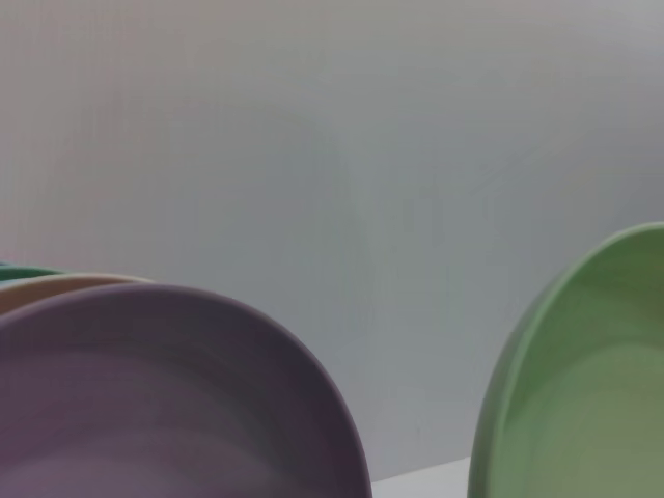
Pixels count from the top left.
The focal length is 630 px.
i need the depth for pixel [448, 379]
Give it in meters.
0.582 meters.
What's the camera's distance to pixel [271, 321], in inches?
9.0 inches.
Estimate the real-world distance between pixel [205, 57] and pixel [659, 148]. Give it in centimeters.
51.5 centimeters.
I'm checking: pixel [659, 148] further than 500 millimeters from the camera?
Yes.
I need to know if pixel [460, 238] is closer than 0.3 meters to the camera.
No.
